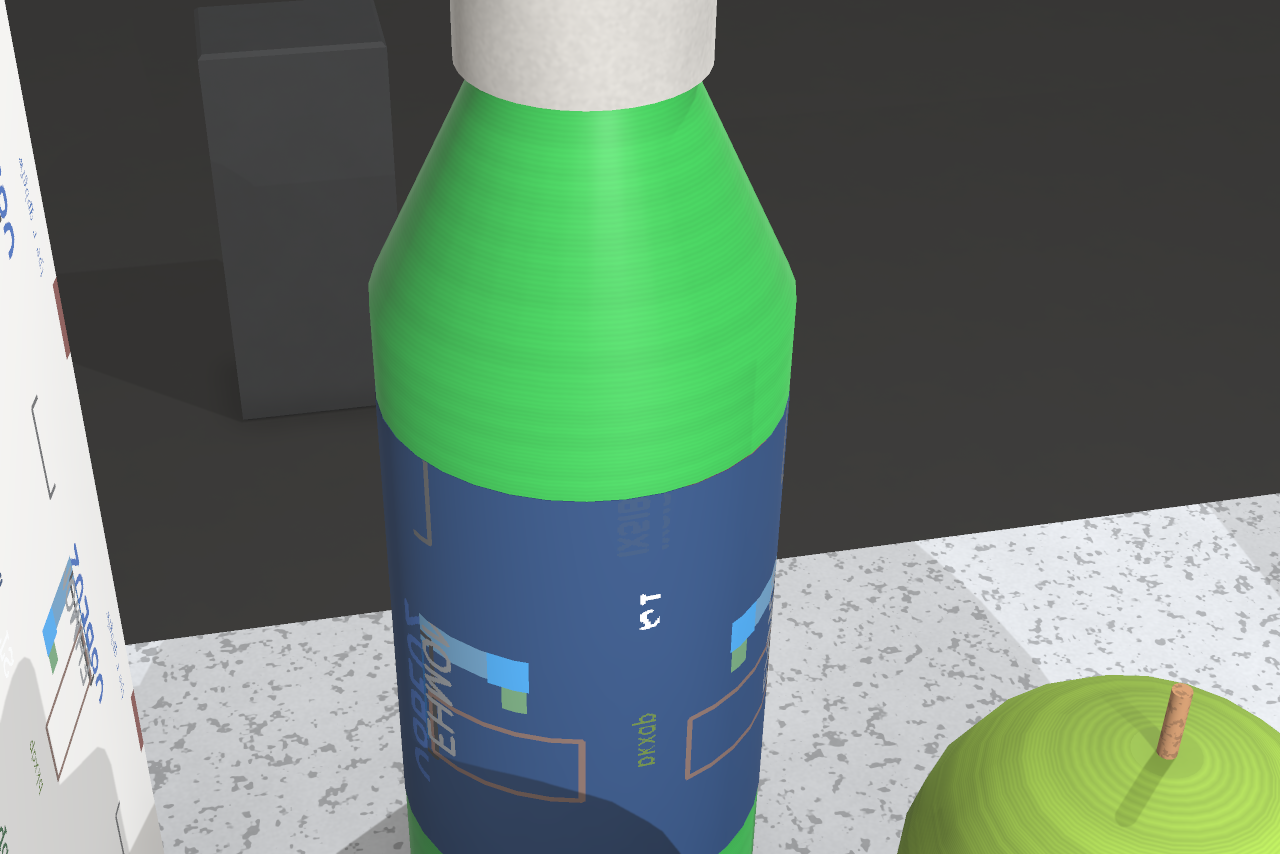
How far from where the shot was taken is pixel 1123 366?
1.96 meters

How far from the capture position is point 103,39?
260.7 centimetres

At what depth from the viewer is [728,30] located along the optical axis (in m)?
2.68

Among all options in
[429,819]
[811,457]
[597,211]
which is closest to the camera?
[597,211]

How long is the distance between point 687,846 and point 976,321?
1.82 m

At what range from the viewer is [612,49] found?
195 millimetres

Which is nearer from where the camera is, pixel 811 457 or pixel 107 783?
pixel 107 783

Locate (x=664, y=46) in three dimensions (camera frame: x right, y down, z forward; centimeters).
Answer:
(0.3, -4.1, 19.8)

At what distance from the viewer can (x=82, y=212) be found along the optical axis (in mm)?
2193

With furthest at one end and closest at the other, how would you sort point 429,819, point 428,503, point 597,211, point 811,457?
1. point 811,457
2. point 429,819
3. point 428,503
4. point 597,211

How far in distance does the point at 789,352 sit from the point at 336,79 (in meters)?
1.49

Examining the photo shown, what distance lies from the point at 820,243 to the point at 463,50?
198.5cm

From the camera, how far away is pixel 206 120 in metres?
1.66

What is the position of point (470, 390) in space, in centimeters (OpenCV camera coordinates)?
(-1.9, -0.4, 21.0)

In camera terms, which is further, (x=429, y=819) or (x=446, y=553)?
(x=429, y=819)

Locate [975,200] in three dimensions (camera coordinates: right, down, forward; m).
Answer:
(0.411, -0.278, 2.262)

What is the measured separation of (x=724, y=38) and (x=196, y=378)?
1.07 metres

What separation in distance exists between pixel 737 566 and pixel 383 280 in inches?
2.23

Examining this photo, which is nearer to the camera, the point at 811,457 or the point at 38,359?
the point at 38,359

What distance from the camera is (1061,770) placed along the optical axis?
0.731 feet

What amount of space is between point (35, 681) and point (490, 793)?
0.07 m

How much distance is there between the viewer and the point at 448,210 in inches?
8.27

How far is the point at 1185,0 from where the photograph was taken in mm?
2805
